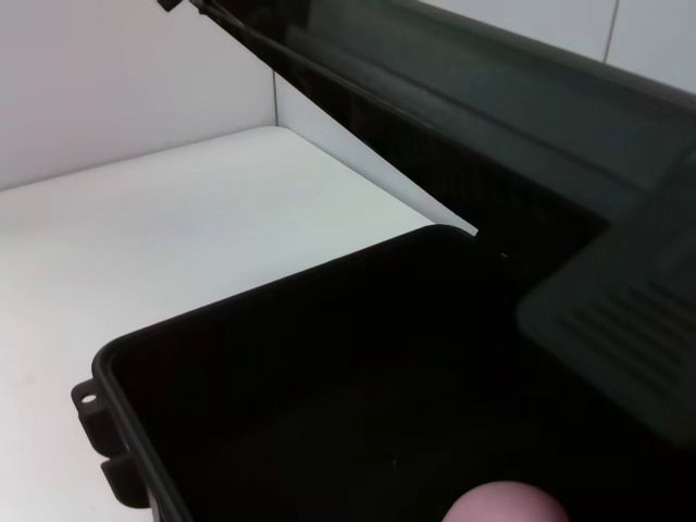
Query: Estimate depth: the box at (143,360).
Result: around 31.8 cm
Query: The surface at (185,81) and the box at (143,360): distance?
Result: around 42.6 cm
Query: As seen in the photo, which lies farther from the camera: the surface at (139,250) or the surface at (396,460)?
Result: the surface at (139,250)
